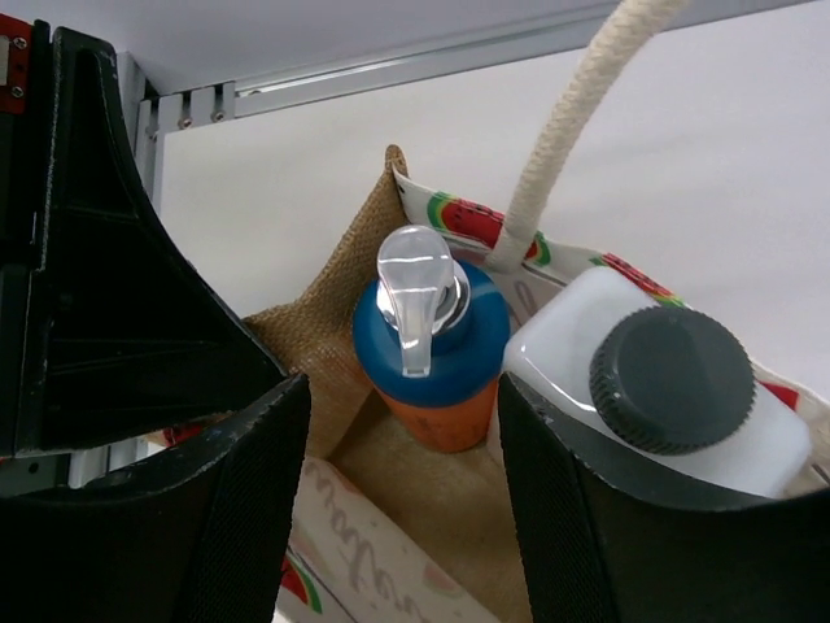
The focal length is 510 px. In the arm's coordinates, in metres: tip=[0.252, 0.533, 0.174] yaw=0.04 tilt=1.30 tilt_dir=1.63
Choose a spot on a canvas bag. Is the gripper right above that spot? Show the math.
Canvas bag: at (448, 500)
Spot straight below the gripper: (408, 404)
Error right in the picture ~ 0.010 m
Error up in the picture ~ -0.020 m
Picture right, in the arm's axes = (cos(yaw), sin(yaw)) = (cos(0.04), sin(0.04)) = (0.999, 0.040)
Picture up, in the arm's axes = (-sin(yaw), cos(yaw)) = (-0.040, 0.999)
Move = error right * picture right + error up * picture up = 0.010 * (0.999, 0.040) + (-0.020) * (-0.040, 0.999) = (0.011, -0.020) m
Target = tip + move = (0.252, 0.533) + (0.011, -0.020) = (0.263, 0.513) m
Distance to move = sqrt(0.011**2 + (-0.020)**2) = 0.023 m
Lined up (within 0.02 m)? 0.023 >= 0.02, so no
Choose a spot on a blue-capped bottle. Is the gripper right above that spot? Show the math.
Blue-capped bottle: at (416, 292)
Spot straight below the gripper: (408, 404)
Error right in the picture ~ 0.006 m
Error up in the picture ~ 0.017 m
Picture right, in the arm's axes = (cos(yaw), sin(yaw)) = (cos(0.04), sin(0.04)) = (0.999, 0.040)
Picture up, in the arm's axes = (-sin(yaw), cos(yaw)) = (-0.040, 0.999)
Move = error right * picture right + error up * picture up = 0.006 * (0.999, 0.040) + 0.017 * (-0.040, 0.999) = (0.005, 0.017) m
Target = tip + move = (0.252, 0.533) + (0.005, 0.017) = (0.257, 0.550) m
Distance to move = sqrt(0.005**2 + 0.017**2) = 0.018 m
Lined up (within 0.02 m)? 0.018 < 0.02, so yes
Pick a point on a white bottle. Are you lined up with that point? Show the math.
White bottle: at (650, 373)
Spot straight below the gripper: (408, 404)
Error right in the picture ~ 0.061 m
Error up in the picture ~ -0.006 m (measured in the arm's xy plane; from this camera angle, the point appears above the landing spot)
Picture right, in the arm's axes = (cos(yaw), sin(yaw)) = (cos(0.04), sin(0.04)) = (0.999, 0.040)
Picture up, in the arm's axes = (-sin(yaw), cos(yaw)) = (-0.040, 0.999)
Move = error right * picture right + error up * picture up = 0.061 * (0.999, 0.040) + (-0.006) * (-0.040, 0.999) = (0.061, -0.004) m
Target = tip + move = (0.252, 0.533) + (0.061, -0.004) = (0.313, 0.529) m
Distance to move = sqrt(0.061**2 + (-0.004)**2) = 0.061 m
Lined up (within 0.02 m)? 0.061 >= 0.02, so no
